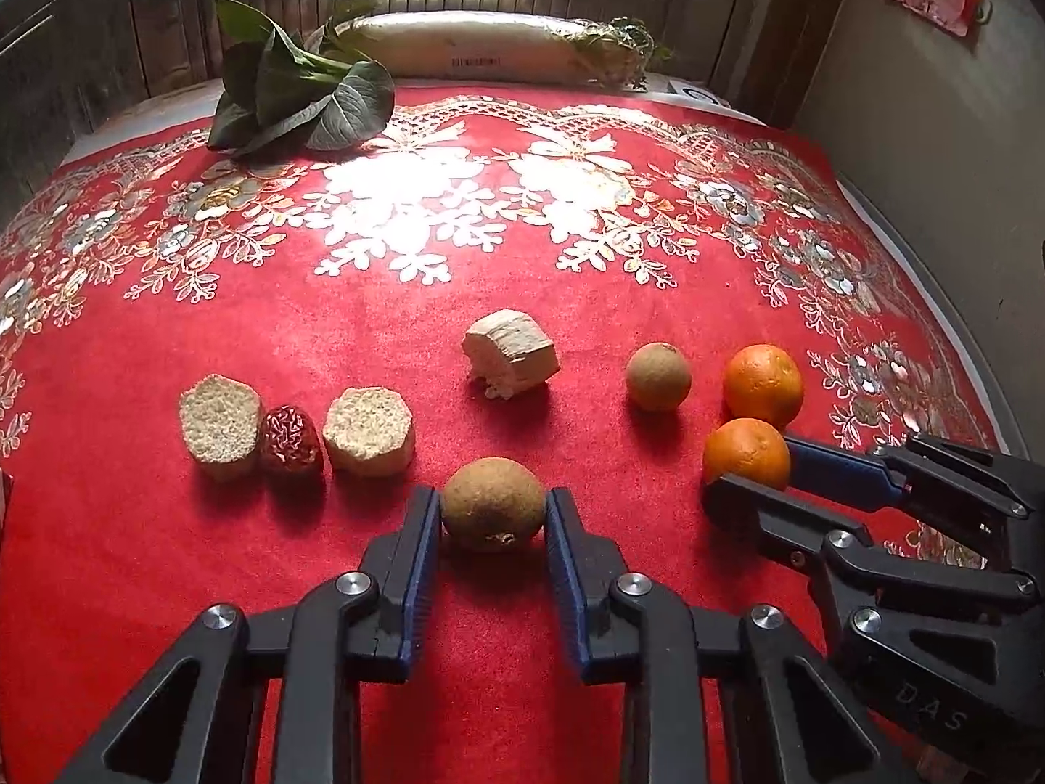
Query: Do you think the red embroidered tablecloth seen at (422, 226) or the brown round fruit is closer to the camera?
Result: the brown round fruit
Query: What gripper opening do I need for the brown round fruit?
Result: about 2.7 centimetres
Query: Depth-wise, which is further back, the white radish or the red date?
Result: the white radish
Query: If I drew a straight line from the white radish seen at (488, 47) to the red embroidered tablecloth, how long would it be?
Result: about 23.7 centimetres
